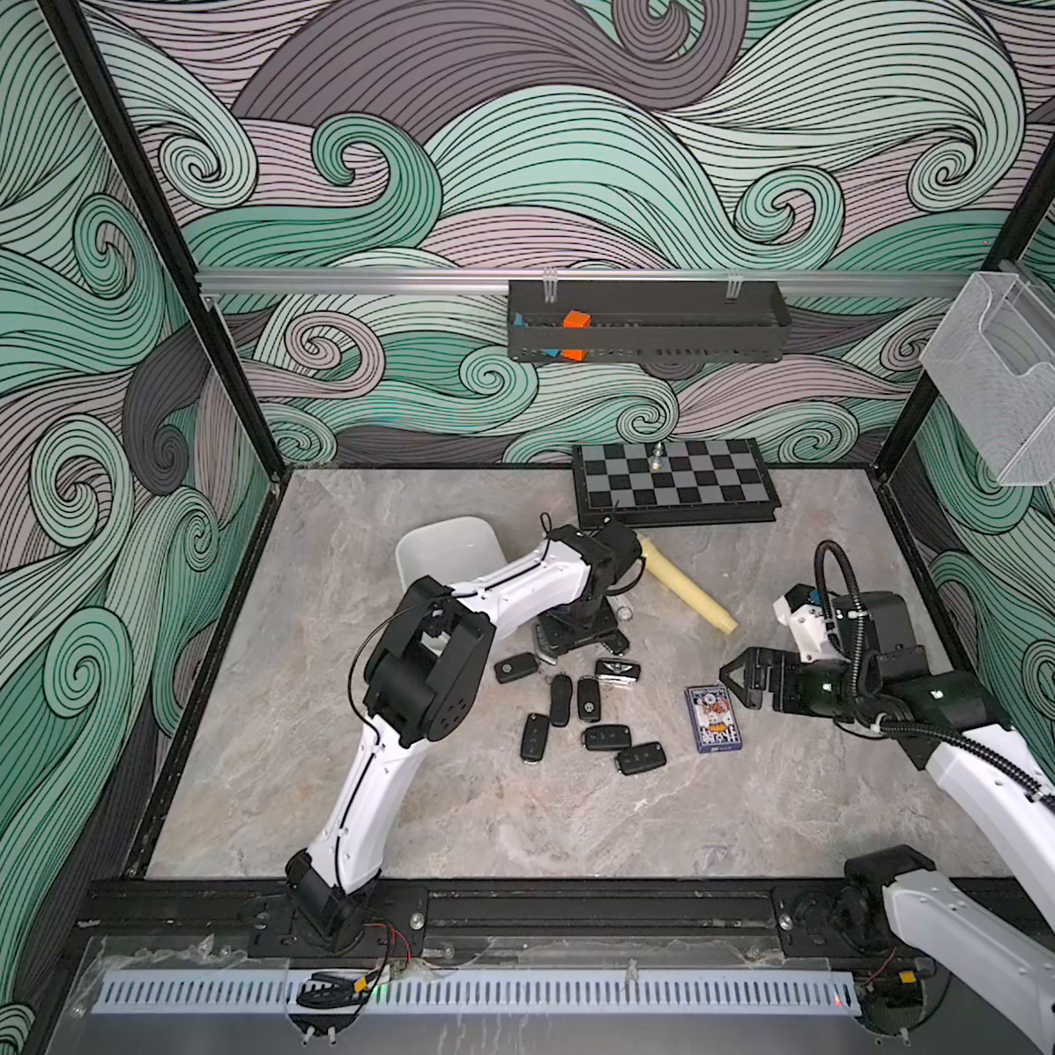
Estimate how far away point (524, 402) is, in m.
1.18
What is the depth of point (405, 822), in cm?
82.6
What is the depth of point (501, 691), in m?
0.94
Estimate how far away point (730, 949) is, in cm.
73.0
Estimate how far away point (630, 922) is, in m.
0.76
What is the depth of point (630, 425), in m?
1.22
